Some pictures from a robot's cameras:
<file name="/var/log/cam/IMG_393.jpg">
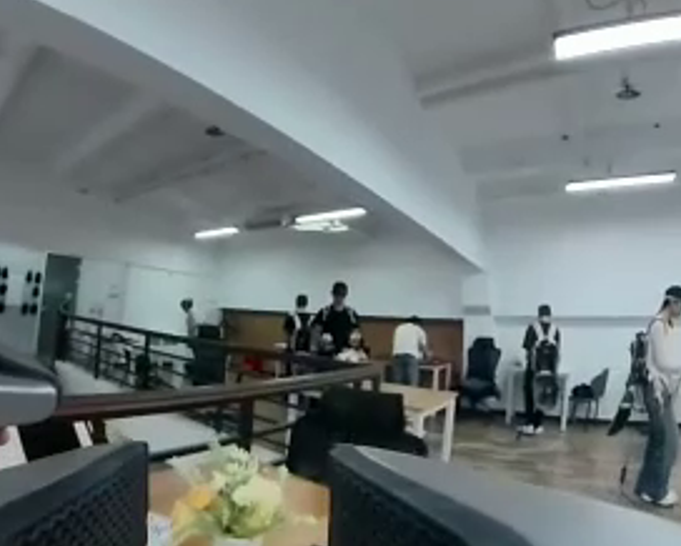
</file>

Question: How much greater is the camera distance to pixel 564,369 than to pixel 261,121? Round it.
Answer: ~344 cm

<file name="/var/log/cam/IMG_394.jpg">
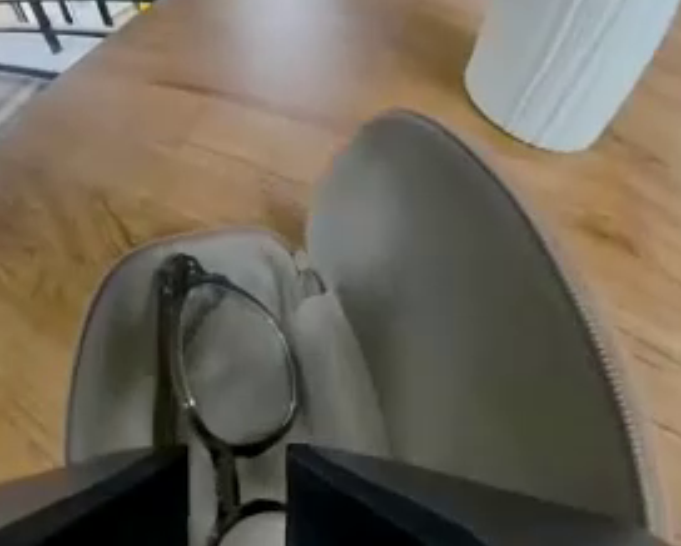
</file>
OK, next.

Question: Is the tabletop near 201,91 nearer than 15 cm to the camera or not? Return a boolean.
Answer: false

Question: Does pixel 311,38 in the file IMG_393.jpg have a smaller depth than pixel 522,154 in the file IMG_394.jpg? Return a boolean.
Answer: false

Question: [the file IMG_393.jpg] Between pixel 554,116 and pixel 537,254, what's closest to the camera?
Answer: pixel 554,116

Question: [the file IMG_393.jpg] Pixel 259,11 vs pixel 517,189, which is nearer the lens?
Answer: pixel 259,11

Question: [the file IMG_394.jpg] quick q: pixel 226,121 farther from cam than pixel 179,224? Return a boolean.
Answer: true

